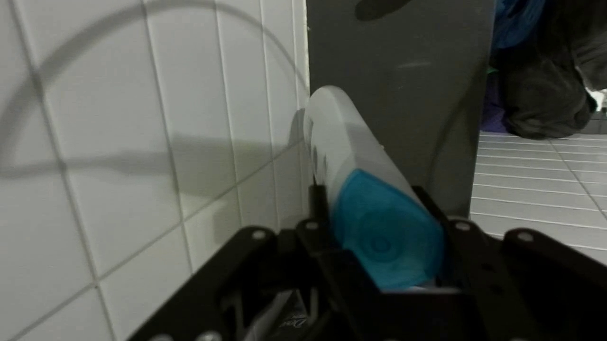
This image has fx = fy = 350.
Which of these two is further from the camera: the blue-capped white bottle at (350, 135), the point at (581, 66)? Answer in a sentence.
Of the blue-capped white bottle at (350, 135) and the point at (581, 66), the camera is farther from the point at (581, 66).
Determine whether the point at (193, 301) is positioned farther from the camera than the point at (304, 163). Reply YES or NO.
NO
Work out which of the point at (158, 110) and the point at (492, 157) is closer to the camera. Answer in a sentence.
Of the point at (158, 110) and the point at (492, 157), the camera is closer to the point at (158, 110).
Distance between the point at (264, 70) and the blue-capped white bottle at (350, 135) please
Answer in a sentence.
The estimated distance from the blue-capped white bottle at (350, 135) to the point at (264, 70) is 211mm.
